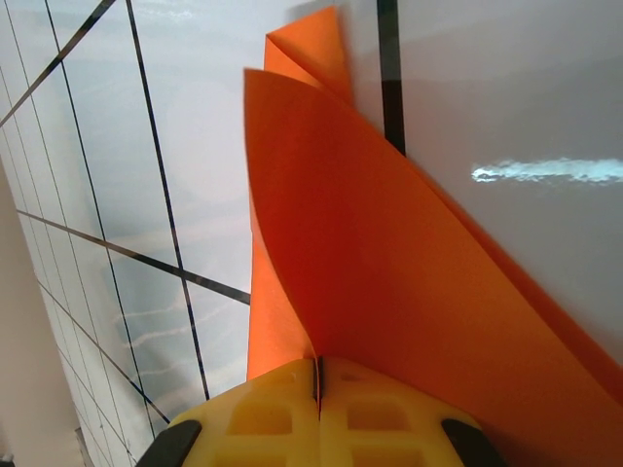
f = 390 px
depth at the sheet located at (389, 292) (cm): 6.9
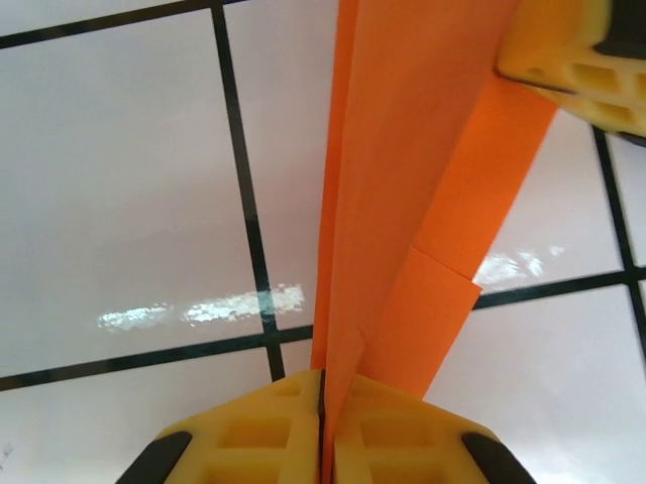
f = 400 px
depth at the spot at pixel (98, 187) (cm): 11.6
